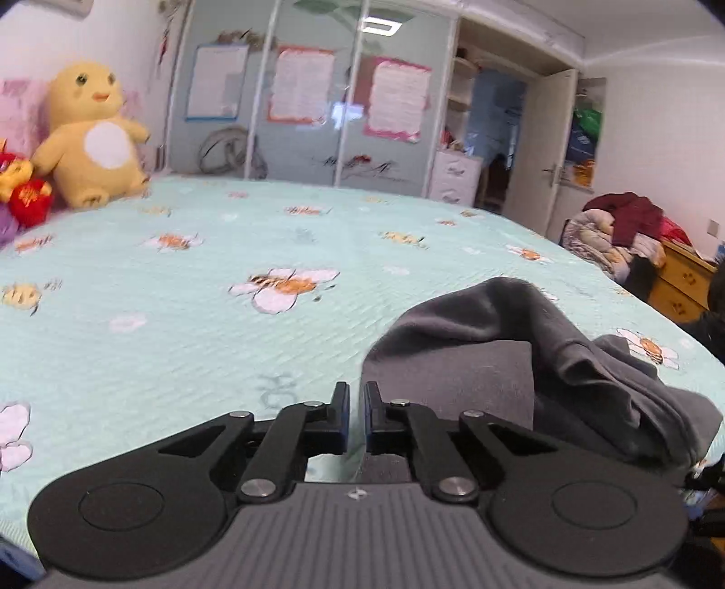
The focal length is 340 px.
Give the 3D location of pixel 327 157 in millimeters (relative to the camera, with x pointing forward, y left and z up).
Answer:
(2273, 217, 1091)

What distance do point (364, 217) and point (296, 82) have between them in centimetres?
168.5

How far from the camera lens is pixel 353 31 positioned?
1.830 m

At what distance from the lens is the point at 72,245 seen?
53.8 centimetres

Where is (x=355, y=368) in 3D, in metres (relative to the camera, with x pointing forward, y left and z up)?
(0.363, 0.002, -0.065)

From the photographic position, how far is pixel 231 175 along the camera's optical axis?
7.314 feet

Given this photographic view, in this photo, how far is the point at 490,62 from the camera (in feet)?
7.896

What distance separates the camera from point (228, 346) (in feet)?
1.188

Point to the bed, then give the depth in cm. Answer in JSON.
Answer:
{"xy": [181, 281], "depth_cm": 48.1}

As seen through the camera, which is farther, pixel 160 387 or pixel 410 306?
pixel 410 306

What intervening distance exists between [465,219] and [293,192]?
0.720 meters

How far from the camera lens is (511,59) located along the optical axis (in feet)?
7.498

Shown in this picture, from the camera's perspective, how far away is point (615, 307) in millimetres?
701

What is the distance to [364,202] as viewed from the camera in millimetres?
1307

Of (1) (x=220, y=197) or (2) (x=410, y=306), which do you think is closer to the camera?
(2) (x=410, y=306)

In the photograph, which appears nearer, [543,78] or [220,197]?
[220,197]

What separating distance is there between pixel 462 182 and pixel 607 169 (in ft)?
4.046

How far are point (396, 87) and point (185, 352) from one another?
7.978 ft
